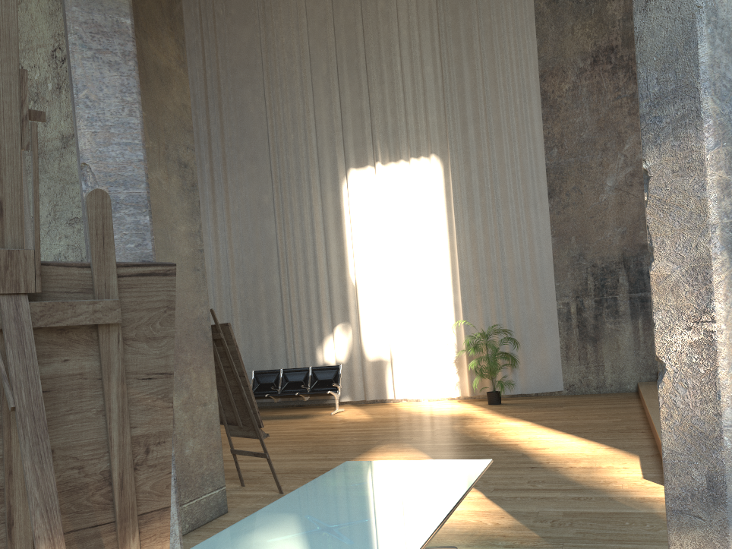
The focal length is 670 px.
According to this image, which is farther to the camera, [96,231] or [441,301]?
[441,301]

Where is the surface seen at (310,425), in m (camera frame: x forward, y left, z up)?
(10.14, 0.85, -2.33)

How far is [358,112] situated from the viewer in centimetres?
1285

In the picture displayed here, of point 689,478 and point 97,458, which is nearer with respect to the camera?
point 97,458

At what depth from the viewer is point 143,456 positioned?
144 cm

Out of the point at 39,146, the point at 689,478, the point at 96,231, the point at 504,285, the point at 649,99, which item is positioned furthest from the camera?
the point at 504,285

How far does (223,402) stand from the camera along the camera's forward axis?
596 cm

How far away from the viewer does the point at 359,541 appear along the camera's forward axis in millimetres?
2478

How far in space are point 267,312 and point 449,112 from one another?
16.7 ft

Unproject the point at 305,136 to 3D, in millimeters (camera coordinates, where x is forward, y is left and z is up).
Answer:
(13164, 1152, 2606)

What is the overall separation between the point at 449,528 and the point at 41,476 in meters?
3.60

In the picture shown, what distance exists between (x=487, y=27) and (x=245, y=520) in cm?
1093

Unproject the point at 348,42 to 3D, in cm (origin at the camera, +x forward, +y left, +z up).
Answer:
(1297, 32, 425)

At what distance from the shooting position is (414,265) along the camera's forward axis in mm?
12334

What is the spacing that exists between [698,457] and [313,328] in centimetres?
1061

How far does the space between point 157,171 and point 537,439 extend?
493 cm

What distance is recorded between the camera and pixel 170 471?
1.49 m

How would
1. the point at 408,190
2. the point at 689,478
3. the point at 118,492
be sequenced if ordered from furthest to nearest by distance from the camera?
the point at 408,190 > the point at 689,478 > the point at 118,492

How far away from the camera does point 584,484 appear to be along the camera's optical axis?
5.19m

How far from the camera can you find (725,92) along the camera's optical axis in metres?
2.59

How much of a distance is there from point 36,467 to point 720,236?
2381 mm

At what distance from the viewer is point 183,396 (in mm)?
4861

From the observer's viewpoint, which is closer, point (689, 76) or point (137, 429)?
point (137, 429)
